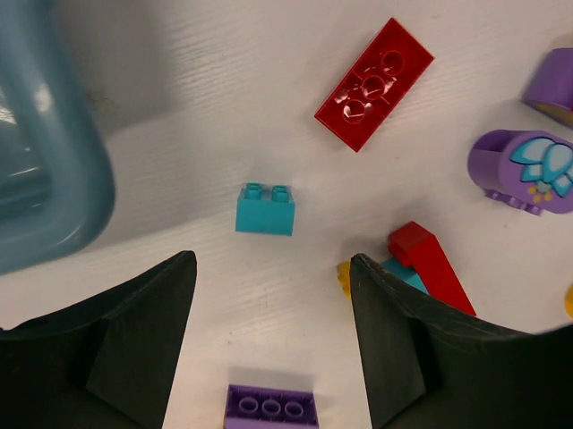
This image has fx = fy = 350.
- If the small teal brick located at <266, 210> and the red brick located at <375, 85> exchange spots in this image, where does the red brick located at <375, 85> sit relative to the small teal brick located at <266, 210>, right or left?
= left
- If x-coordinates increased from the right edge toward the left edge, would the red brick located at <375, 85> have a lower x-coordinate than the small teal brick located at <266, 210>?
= yes
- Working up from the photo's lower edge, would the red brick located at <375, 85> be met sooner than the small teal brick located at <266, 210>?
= no
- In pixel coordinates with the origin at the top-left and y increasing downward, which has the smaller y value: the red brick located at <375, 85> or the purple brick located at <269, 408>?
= the red brick
